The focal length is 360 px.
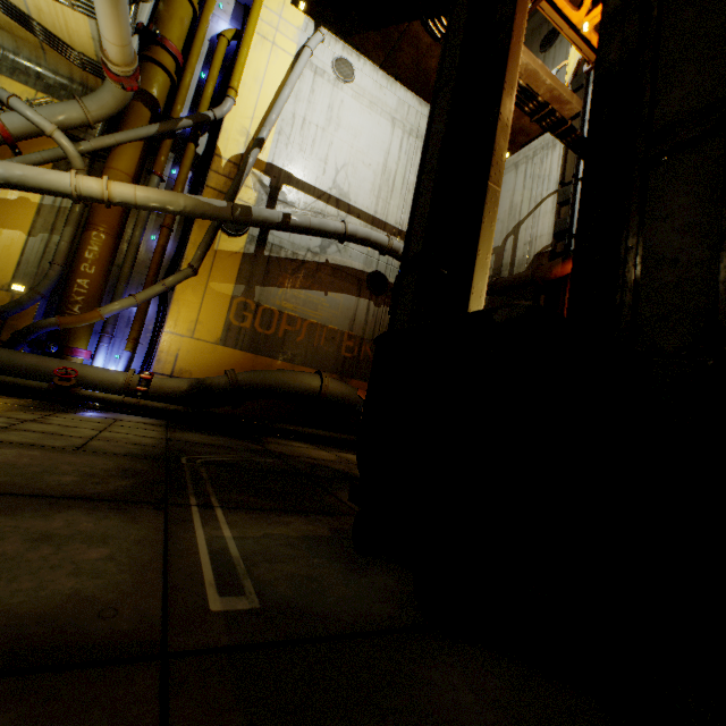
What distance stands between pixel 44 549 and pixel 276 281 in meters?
9.48

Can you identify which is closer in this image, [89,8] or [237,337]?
[89,8]

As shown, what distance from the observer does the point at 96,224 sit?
27.1ft

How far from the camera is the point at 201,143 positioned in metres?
10.0

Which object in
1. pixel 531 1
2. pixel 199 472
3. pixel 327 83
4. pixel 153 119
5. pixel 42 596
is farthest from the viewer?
pixel 327 83

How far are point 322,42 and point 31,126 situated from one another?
8177 mm

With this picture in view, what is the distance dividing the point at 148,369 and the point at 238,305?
2775mm

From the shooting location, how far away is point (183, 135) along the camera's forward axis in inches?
387

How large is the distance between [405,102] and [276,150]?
5.56 metres

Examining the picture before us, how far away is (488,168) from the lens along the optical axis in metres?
4.63

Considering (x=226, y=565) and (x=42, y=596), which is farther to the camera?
(x=226, y=565)

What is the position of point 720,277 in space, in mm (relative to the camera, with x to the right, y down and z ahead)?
(1982, -474, 2010)

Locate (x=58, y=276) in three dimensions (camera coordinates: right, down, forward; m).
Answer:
(-6.64, -1.89, 7.92)

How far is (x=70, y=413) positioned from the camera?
5.66m

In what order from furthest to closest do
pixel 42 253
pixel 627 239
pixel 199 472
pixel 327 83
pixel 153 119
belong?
pixel 327 83, pixel 153 119, pixel 42 253, pixel 199 472, pixel 627 239

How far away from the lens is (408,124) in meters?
12.9

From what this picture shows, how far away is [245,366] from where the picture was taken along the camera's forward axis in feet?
32.5

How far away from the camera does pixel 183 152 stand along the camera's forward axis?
9.81m

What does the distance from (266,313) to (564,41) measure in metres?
14.3

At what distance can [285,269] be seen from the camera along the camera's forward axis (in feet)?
34.6

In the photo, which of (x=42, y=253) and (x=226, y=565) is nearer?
(x=226, y=565)

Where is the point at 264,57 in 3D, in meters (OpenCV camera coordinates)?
(-2.85, -8.88, 10.54)

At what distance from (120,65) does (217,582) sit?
9692 millimetres
